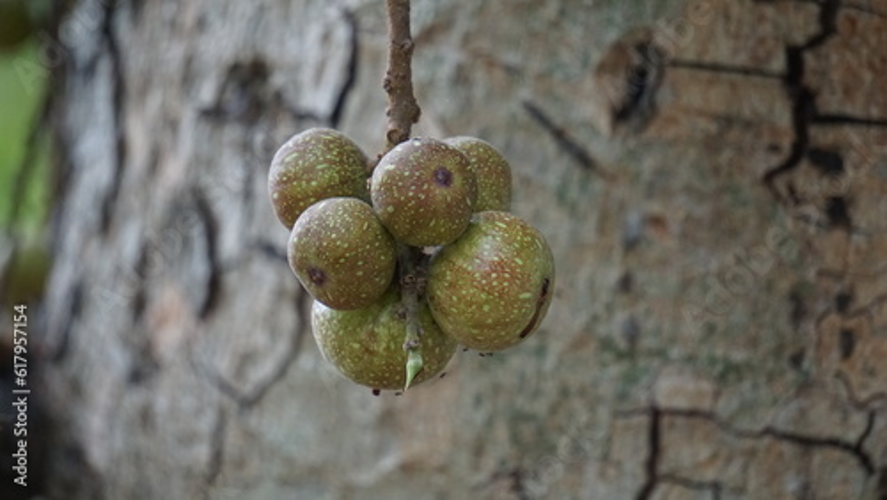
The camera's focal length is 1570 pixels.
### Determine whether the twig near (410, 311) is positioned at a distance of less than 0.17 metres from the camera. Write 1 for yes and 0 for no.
0

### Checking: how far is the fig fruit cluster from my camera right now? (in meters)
0.344 metres

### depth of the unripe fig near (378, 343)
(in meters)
0.344 metres

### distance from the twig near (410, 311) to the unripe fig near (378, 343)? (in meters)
0.013 metres

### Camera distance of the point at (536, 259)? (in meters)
0.344 metres

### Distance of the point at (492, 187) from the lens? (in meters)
0.369 metres

